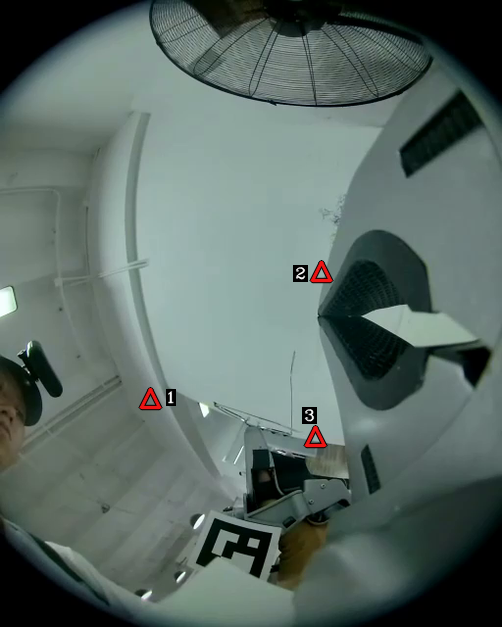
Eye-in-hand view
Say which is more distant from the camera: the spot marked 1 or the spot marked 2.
spot marked 1
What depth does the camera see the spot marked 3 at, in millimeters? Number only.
639
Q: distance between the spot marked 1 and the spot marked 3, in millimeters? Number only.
1536
